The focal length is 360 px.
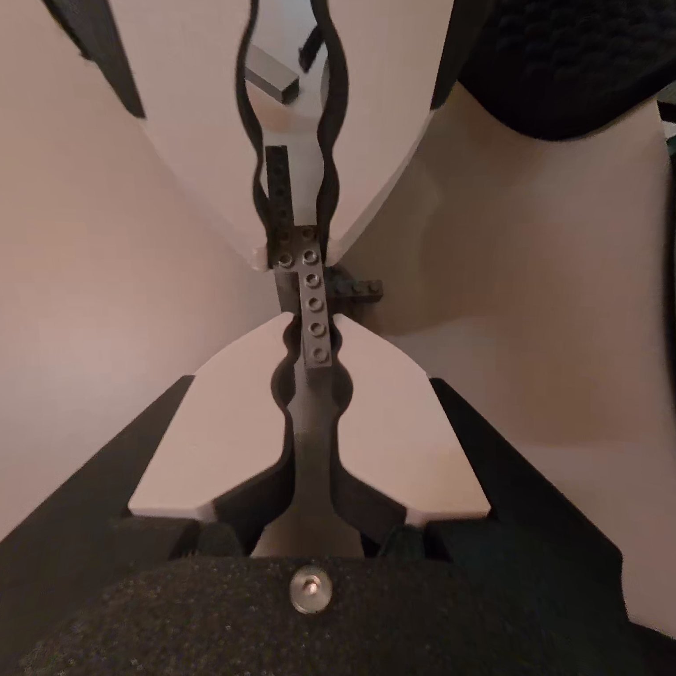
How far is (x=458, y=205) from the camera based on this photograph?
0.20 meters

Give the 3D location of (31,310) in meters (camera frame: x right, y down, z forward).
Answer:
(-0.145, -0.013, 0.160)

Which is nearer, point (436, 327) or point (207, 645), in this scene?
point (207, 645)

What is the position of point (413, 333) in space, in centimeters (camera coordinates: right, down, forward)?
(3.8, -0.2, 18.1)

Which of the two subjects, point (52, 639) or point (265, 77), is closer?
point (52, 639)

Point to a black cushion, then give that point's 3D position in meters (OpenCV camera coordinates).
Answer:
(581, 33), at (0.143, -0.179, 0.222)

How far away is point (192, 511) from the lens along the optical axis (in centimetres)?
6.0

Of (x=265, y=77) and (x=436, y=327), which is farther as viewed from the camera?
(x=265, y=77)

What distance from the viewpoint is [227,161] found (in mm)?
87

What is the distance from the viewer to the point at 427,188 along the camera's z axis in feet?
0.67

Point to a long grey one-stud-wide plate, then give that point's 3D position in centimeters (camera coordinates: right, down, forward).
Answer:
(317, 318), at (-0.7, -0.6, 11.4)

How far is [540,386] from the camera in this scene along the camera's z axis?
181 mm

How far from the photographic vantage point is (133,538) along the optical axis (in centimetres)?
5.6

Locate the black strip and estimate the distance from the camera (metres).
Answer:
[278, 185], 0.122 metres

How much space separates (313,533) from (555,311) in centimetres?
16.4

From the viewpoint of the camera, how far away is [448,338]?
0.598 ft

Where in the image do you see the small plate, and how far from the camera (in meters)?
[297,247], 0.119 meters

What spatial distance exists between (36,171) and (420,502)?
23.7 cm

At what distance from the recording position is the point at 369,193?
0.10 metres

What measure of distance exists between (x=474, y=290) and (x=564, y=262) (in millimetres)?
56

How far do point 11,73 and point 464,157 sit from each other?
0.858 feet
